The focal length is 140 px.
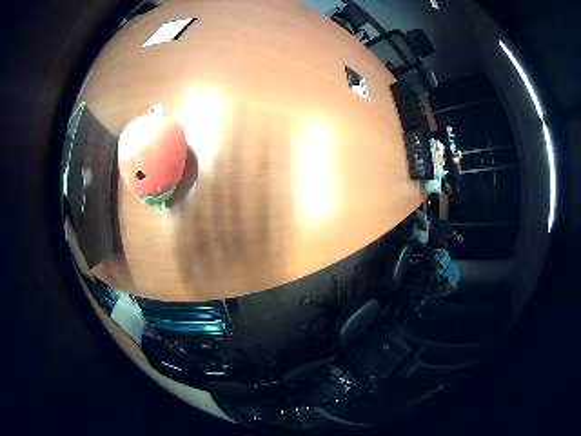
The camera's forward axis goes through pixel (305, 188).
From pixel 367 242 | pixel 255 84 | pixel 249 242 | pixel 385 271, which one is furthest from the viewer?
pixel 385 271

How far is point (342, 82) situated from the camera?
1.472 ft

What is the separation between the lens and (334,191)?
0.372m

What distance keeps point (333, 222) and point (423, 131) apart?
114.5cm

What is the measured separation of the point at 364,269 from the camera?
1.607 meters

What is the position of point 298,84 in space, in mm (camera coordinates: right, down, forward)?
(-24, -289, 331)

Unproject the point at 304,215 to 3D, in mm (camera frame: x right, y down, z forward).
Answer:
(-7, 70, 313)

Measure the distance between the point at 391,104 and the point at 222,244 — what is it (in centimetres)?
113.4

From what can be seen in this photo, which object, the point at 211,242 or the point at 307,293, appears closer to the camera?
the point at 211,242

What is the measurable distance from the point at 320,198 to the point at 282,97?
0.278 metres

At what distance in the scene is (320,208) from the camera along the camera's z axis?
0.341m

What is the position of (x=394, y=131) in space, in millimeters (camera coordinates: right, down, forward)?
(534, -327, 700)

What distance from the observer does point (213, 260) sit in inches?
7.80

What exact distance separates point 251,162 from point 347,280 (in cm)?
180.6

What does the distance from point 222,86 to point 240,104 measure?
0.215 ft

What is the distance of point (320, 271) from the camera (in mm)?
1220

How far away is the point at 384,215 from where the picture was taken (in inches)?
20.80

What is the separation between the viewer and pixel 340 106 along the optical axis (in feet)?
1.383

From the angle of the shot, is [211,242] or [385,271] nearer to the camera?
[211,242]

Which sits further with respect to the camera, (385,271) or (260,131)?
(385,271)

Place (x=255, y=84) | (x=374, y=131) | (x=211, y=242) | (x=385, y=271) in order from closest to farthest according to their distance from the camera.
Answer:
(x=211, y=242) → (x=255, y=84) → (x=374, y=131) → (x=385, y=271)

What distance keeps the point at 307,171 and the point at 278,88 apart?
0.757ft

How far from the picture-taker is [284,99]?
11.96 inches
